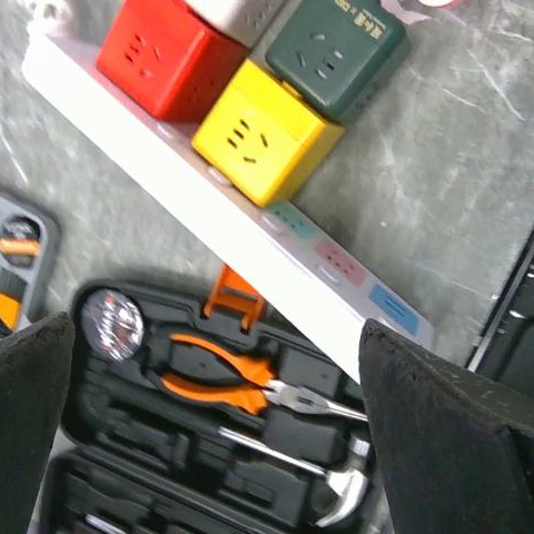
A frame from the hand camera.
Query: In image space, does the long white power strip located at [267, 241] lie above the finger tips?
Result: Yes.
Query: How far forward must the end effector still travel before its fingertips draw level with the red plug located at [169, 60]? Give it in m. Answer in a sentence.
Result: Measured along the approach axis, the fingertips are short of the red plug located at [169, 60] by 0.188 metres.
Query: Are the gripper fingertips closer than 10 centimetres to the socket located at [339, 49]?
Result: no
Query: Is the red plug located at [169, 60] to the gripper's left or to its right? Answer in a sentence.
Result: To grasp the red plug located at [169, 60], the jaws have to slide left.
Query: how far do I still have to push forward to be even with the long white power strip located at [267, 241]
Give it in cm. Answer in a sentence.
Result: The long white power strip located at [267, 241] lies ahead of the gripper tips, along the gripper axis, by 9.4 centimetres.
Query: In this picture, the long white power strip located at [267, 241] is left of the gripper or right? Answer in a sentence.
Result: With the gripper as reference, the long white power strip located at [267, 241] sits to the right.
